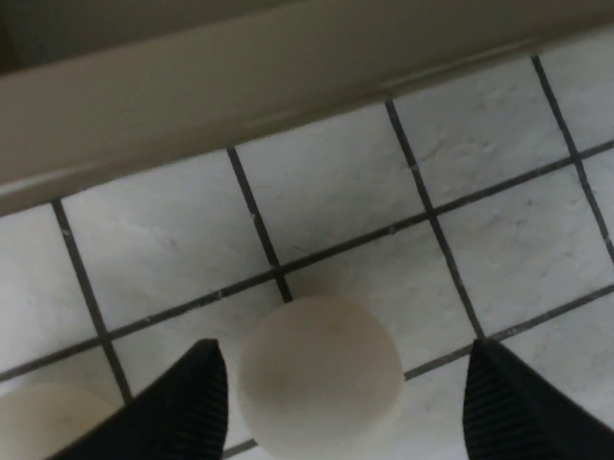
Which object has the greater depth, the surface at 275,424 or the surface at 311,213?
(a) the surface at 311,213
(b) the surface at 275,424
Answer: a
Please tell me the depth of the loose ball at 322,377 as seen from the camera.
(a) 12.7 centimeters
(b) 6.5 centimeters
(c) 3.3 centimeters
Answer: a
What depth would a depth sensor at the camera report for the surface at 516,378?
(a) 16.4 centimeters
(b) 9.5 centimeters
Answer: b
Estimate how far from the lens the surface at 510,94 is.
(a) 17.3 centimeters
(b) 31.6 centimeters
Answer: a
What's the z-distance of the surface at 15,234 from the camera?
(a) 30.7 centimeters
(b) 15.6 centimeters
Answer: b
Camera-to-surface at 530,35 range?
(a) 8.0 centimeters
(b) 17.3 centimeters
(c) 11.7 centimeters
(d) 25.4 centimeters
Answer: a
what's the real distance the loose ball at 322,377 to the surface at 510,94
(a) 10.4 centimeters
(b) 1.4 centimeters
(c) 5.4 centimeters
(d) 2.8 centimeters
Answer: a
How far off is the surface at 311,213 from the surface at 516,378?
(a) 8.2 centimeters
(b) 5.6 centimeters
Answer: a
